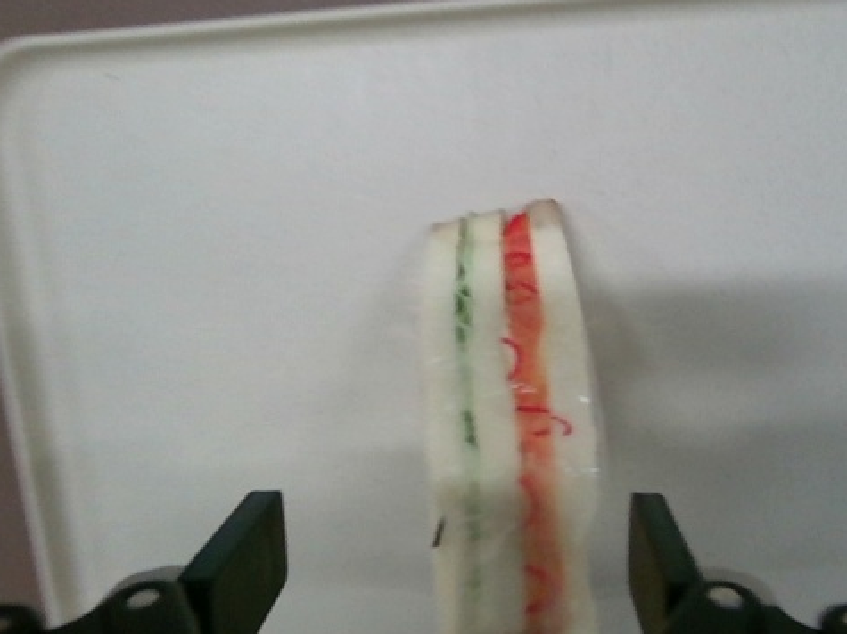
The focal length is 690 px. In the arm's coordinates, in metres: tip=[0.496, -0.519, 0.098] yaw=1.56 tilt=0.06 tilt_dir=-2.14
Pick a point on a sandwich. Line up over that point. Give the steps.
Sandwich: pixel (509, 460)
Going straight down, the gripper lands at: (471, 476)
Error right in the picture: about 0.010 m
Error up in the picture: about 0.003 m
Picture right, in the arm's axes = (cos(yaw), sin(yaw)) = (cos(1.56), sin(1.56)) = (0.011, 1.000)
Picture up, in the arm's axes = (-sin(yaw), cos(yaw)) = (-1.000, 0.011)
Move = error right * picture right + error up * picture up = 0.010 * (0.011, 1.000) + 0.003 * (-1.000, 0.011) = (-0.003, 0.010) m
Goal = tip + move = (0.496, -0.519) + (-0.003, 0.010) = (0.493, -0.509) m
Distance to move = sqrt((-0.003)^2 + 0.010^2) = 0.010 m
Already lined up (within 0.02 m)? 0.010 < 0.02, so yes
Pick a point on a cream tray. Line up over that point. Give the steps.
Cream tray: pixel (205, 211)
Going straight down, the gripper lands at: (471, 476)
Error right in the picture: about -0.103 m
Error up in the picture: about 0.070 m
Picture right, in the arm's axes = (cos(yaw), sin(yaw)) = (cos(1.56), sin(1.56)) = (0.011, 1.000)
Picture up, in the arm's axes = (-sin(yaw), cos(yaw)) = (-1.000, 0.011)
Move = error right * picture right + error up * picture up = -0.103 * (0.011, 1.000) + 0.070 * (-1.000, 0.011) = (-0.071, -0.102) m
Goal = tip + move = (0.496, -0.519) + (-0.071, -0.102) = (0.425, -0.621) m
Distance to move = sqrt((-0.071)^2 + (-0.102)^2) = 0.124 m
Already lined up (within 0.02 m)? 0.124 >= 0.02, so no
